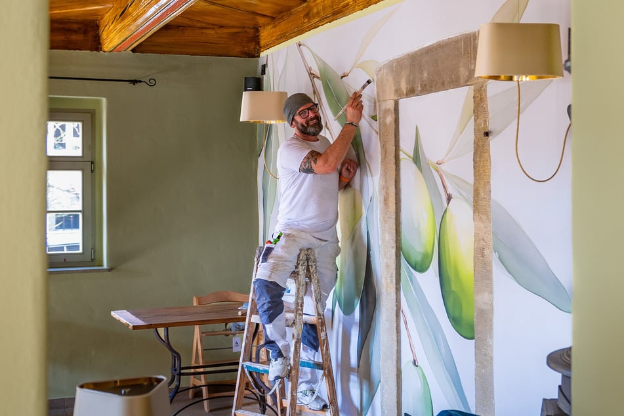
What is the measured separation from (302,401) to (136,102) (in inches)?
118

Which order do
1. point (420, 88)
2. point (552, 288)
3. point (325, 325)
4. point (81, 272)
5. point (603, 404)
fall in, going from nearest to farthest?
point (603, 404) < point (552, 288) < point (420, 88) < point (325, 325) < point (81, 272)

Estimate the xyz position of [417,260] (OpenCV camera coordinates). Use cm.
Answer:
(58, 28, 368)

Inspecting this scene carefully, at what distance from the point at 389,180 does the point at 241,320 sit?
151 cm

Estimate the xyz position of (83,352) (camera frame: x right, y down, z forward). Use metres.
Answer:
(-1.93, 1.22, 5.67)

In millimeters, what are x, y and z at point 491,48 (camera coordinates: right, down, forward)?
(656, -580, 2459)

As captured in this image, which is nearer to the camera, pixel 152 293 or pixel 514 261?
pixel 514 261

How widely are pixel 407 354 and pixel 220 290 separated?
2.65 meters

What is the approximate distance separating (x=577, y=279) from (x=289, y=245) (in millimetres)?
2345

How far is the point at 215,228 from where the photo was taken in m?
6.07

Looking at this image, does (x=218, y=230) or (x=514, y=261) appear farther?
(x=218, y=230)

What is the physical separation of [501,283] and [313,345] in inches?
65.4

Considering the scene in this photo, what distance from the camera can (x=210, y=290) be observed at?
19.8 ft

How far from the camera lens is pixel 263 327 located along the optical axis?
4227mm

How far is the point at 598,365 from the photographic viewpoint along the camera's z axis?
6.10 ft

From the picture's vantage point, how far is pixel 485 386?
3092 millimetres

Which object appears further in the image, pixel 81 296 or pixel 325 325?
pixel 81 296

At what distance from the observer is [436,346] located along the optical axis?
3518 mm

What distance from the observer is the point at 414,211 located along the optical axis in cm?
369

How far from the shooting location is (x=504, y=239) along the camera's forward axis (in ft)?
9.70

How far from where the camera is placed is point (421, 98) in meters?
3.59

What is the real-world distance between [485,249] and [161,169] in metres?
3.56

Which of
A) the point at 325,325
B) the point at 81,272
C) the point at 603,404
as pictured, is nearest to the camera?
the point at 603,404
